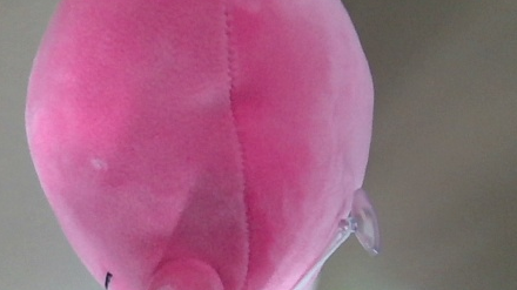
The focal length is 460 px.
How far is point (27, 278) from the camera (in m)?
0.890
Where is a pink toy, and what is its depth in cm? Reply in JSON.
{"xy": [199, 117], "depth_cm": 14.6}
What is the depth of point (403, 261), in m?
0.695
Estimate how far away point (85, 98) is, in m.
0.155
